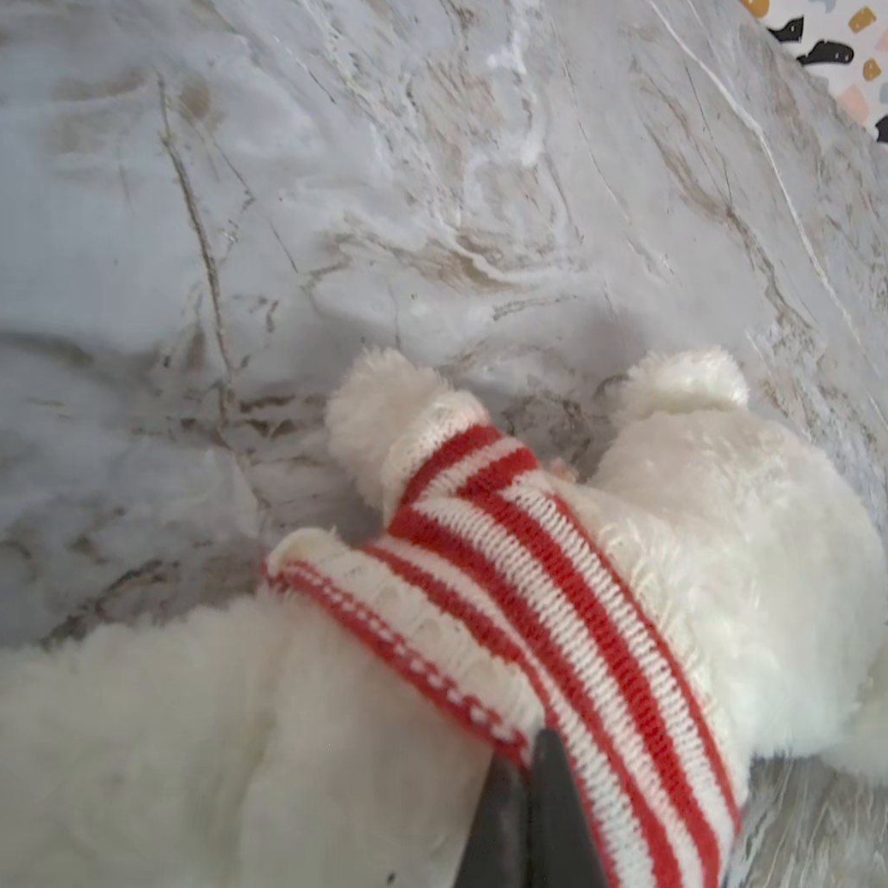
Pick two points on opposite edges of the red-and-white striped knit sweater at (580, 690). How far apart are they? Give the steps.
Physical size ≈ 9.7 cm
Edge pixels: (397, 508), (732, 840)
Size in the image = √((732 − 397)² + (840 − 508)²) = 472 px
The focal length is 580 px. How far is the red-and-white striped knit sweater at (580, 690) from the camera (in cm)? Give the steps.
Depth = focal length × physical size ÷ size in the image = 580 × 9.7 ÷ 472 = 11.9 cm
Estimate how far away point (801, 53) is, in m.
0.558
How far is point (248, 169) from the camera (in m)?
0.193
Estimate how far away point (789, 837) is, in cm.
29.8
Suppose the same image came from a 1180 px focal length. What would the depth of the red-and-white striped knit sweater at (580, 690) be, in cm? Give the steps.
Depth = focal length × physical size ÷ size in the image = 1180 × 9.7 ÷ 472 = 24.2 cm
